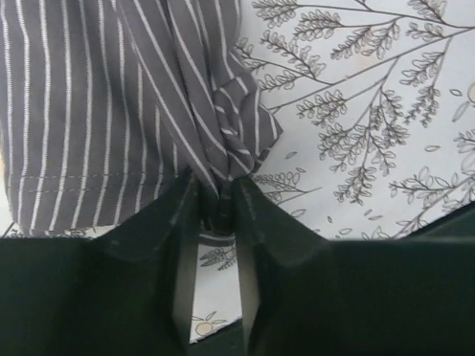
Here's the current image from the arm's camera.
> Tell me which is closer to the gripper: the striped fabric near (122, 88) or the cloth near (460, 77).
A: the cloth
B: the striped fabric
B
